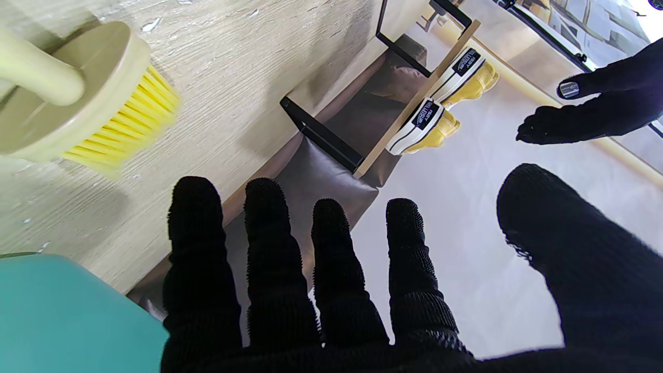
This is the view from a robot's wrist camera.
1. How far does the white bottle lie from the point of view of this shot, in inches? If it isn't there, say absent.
absent
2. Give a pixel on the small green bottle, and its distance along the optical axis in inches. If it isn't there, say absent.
absent
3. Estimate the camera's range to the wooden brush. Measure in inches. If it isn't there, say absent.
Its depth is about 5.4 inches.
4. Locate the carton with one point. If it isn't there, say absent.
absent
